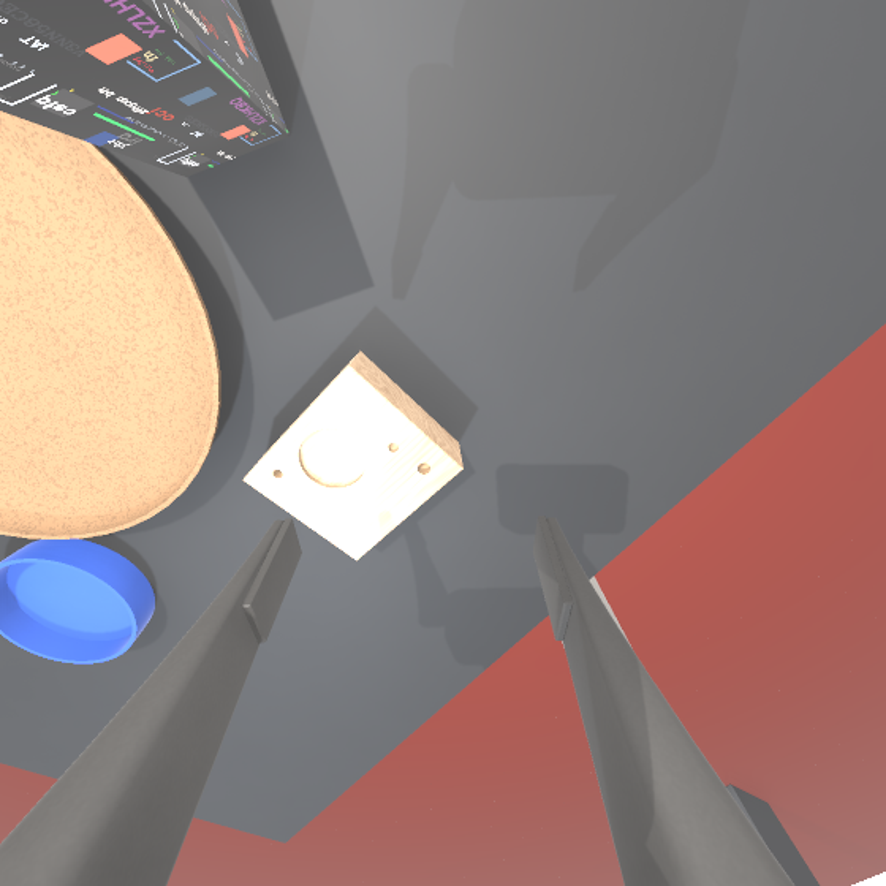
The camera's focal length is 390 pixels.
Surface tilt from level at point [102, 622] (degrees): 0 degrees
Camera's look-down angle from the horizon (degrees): 65 degrees
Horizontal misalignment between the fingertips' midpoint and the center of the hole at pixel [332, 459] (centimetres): 4 centimeters
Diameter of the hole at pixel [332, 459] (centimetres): 3 centimeters
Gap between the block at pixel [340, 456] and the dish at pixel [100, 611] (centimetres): 12 centimeters
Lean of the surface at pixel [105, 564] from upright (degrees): 2 degrees
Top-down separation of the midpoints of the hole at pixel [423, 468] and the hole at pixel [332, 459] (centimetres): 4 centimeters
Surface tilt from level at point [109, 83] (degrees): 90 degrees
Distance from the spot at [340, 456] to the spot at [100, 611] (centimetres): 22 centimeters
